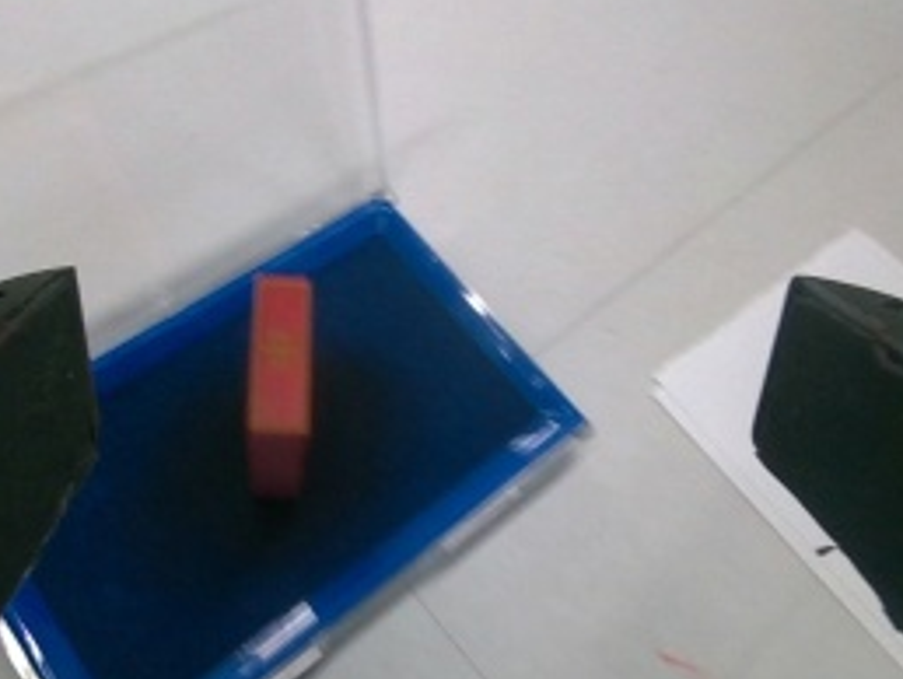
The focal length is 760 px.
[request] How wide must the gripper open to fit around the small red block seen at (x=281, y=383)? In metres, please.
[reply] 0.013
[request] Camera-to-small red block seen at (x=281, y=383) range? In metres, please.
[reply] 0.145
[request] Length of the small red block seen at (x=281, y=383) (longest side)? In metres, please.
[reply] 0.049
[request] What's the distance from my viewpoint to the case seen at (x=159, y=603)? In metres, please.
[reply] 0.159
